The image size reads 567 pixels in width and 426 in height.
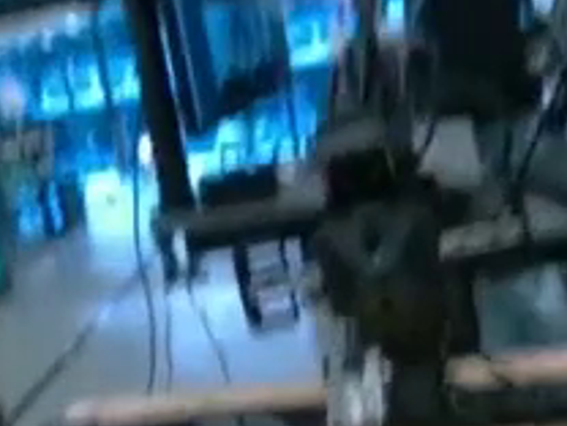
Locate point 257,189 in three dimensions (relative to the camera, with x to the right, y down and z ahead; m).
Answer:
(-0.043, -0.032, 1.302)

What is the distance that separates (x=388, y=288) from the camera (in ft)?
1.77

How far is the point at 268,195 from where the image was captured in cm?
129.9

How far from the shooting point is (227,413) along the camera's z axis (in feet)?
2.84

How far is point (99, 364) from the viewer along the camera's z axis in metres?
3.70

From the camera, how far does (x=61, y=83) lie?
5053 mm

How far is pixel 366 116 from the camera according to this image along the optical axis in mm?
609

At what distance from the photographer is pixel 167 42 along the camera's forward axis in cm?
123.7

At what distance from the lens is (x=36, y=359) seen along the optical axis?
3891 mm

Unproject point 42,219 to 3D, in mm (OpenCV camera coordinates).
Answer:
(-1425, 38, 5079)

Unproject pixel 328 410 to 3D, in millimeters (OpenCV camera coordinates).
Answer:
(40, 187, 838)

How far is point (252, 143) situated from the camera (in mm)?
1311
